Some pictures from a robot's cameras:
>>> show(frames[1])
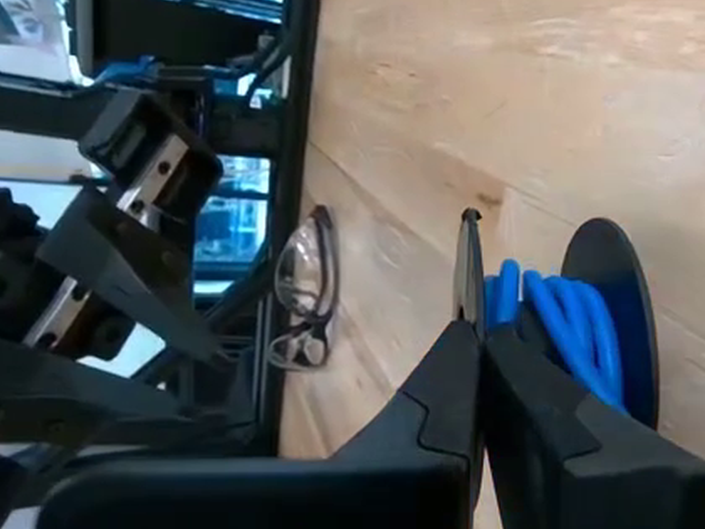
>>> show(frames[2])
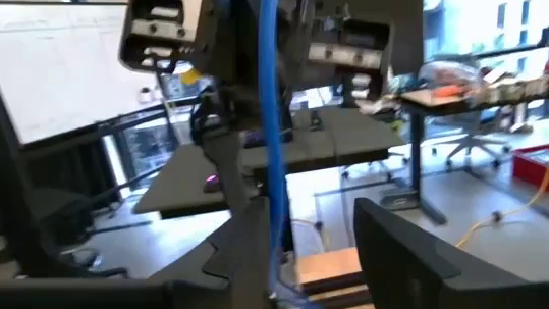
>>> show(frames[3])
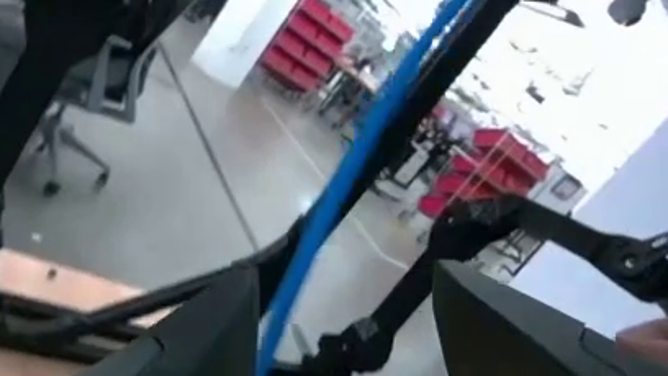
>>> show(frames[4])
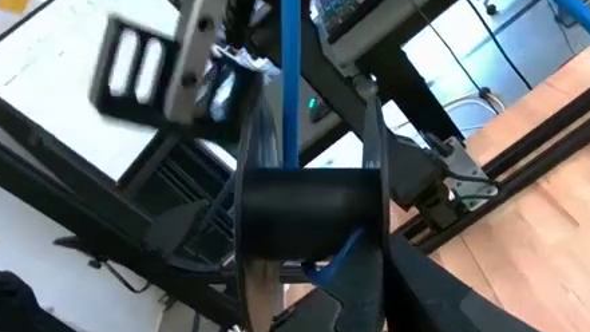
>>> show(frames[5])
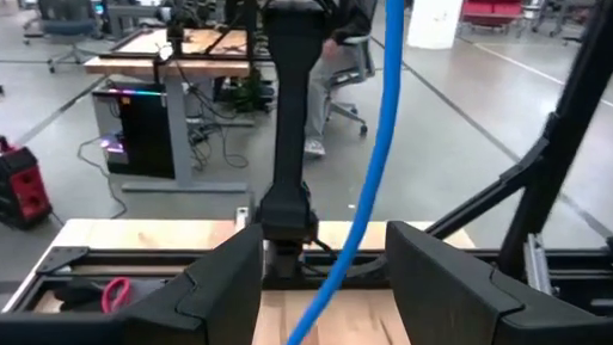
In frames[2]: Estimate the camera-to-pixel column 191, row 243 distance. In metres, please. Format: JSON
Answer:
{"result_m": 2.467}
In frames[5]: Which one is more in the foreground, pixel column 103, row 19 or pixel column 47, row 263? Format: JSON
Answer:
{"result": "pixel column 47, row 263"}
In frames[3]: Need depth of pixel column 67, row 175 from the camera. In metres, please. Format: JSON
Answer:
{"result_m": 2.475}
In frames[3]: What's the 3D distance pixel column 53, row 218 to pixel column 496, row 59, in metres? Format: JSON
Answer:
{"result_m": 4.561}
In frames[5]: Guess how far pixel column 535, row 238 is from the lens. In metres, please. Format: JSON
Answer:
{"result_m": 0.586}
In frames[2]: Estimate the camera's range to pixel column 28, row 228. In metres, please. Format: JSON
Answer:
{"result_m": 0.542}
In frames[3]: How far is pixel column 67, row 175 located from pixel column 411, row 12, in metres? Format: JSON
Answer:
{"result_m": 4.171}
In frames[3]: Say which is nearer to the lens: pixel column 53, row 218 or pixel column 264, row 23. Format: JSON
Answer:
{"result": "pixel column 53, row 218"}
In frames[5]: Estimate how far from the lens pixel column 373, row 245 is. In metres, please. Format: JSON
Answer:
{"result_m": 0.699}
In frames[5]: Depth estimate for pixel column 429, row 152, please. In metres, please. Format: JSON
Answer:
{"result_m": 2.866}
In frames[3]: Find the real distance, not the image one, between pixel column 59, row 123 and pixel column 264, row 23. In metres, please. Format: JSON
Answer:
{"result_m": 3.232}
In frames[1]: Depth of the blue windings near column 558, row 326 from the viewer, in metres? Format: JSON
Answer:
{"result_m": 0.113}
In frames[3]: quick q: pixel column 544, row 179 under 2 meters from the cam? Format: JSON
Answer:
{"result": false}
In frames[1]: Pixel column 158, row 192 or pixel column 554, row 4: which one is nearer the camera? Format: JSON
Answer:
{"result": "pixel column 554, row 4"}
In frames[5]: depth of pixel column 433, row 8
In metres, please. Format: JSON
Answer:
{"result_m": 5.336}
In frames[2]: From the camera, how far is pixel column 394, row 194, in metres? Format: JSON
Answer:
{"result_m": 2.587}
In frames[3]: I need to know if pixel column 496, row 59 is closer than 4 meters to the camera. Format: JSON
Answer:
{"result": false}
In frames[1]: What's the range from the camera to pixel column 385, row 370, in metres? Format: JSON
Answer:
{"result_m": 0.288}
